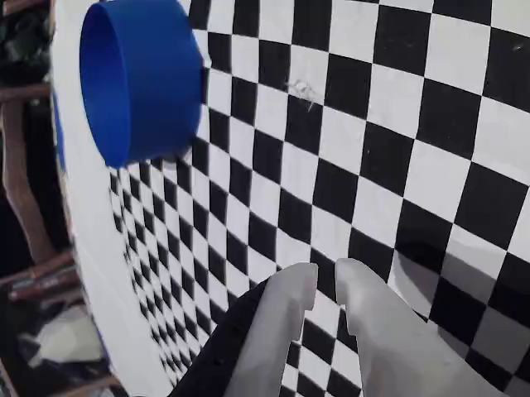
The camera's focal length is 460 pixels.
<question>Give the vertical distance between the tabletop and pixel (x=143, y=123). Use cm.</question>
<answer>Its height is 3.3 cm.</answer>
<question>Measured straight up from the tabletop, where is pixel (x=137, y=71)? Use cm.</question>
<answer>Its height is 3.6 cm.</answer>
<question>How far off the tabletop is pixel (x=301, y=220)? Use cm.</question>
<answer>Its height is 0.0 cm.</answer>
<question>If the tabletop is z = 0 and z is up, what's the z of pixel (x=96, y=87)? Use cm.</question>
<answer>Its height is 2.9 cm.</answer>
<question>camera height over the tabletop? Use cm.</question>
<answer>It's 11.7 cm up.</answer>
